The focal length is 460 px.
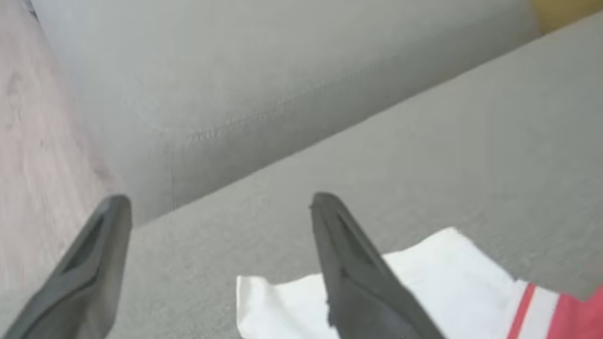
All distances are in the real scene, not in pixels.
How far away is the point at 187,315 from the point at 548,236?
20.7cm

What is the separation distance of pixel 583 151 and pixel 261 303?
239 mm

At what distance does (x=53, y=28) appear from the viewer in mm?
824

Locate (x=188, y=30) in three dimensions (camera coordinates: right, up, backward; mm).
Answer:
(-140, 174, -560)

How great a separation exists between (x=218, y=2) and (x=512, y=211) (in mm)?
461

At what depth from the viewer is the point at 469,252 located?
0.270 m

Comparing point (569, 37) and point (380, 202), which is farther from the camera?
point (569, 37)

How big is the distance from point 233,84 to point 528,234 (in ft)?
1.023

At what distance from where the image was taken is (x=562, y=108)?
15.06 inches

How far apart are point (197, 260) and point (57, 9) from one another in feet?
2.309

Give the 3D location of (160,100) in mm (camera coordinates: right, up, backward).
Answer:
(-153, 76, -485)

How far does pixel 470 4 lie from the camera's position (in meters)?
0.614

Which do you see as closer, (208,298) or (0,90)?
(208,298)

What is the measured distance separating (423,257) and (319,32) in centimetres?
34.9

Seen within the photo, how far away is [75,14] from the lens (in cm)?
69.9

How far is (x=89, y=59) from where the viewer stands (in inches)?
23.83

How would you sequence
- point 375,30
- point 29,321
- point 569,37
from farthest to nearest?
point 375,30 → point 569,37 → point 29,321

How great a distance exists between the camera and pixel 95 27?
0.636 metres

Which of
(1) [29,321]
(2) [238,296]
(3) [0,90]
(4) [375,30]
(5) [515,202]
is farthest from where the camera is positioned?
(3) [0,90]

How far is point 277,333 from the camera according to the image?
0.239m

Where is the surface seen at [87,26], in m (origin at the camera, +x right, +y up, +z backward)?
(-0.320, 0.217, -0.650)

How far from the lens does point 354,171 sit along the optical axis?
343mm

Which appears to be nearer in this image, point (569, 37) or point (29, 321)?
point (29, 321)
